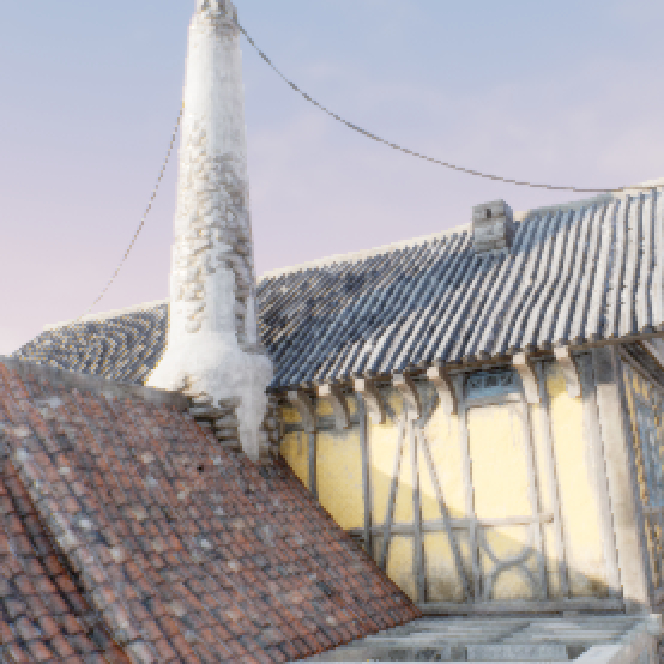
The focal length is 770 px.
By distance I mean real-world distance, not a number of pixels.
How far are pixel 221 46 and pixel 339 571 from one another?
782 cm

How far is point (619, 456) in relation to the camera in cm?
831

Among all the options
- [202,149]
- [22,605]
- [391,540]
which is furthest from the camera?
[202,149]

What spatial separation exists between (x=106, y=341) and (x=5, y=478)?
891 cm

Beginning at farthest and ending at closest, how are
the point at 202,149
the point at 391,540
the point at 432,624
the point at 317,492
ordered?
the point at 202,149 > the point at 317,492 > the point at 391,540 > the point at 432,624

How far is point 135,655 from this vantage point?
569cm

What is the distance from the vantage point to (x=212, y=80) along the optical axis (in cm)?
1154

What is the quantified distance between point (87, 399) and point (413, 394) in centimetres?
375

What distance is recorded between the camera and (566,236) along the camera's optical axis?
1112 cm

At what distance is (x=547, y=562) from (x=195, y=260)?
600cm

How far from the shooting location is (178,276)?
1081 cm

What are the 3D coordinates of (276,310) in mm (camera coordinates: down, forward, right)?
(-371, 13054, -854)

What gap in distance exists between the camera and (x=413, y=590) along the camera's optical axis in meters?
9.32

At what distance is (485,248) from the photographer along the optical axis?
11619 millimetres

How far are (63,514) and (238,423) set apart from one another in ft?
12.1

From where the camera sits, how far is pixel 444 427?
31.2 feet

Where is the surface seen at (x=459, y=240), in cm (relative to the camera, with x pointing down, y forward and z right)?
(-153, 1267, 218)

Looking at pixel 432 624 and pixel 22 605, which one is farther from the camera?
pixel 432 624

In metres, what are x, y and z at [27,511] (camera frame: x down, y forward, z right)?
(1.42, 6.49, -2.37)

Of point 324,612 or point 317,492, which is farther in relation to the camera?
point 317,492

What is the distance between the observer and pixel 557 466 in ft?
28.5

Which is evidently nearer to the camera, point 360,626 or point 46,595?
point 46,595

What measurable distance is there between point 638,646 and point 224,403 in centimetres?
554
